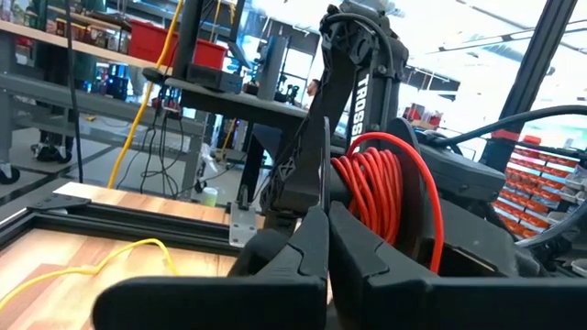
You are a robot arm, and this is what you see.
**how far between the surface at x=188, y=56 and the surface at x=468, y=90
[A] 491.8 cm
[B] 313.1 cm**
A

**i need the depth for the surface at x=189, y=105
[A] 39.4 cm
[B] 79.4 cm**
B

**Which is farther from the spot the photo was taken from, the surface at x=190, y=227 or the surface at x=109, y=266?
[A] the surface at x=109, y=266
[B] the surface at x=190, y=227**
B

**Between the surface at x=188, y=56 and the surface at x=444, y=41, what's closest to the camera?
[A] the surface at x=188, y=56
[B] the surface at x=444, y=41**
A

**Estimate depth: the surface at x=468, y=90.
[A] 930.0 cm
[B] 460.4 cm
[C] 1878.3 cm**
B

